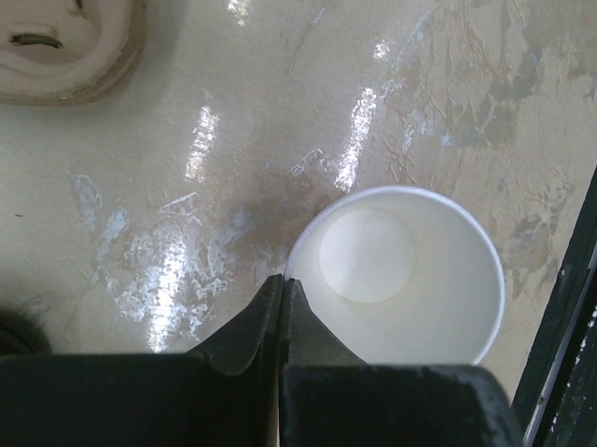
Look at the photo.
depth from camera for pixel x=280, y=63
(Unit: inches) 8.4 in
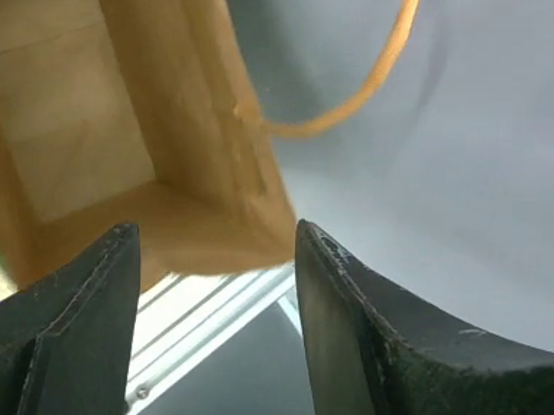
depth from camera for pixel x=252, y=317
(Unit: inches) 20.7 in
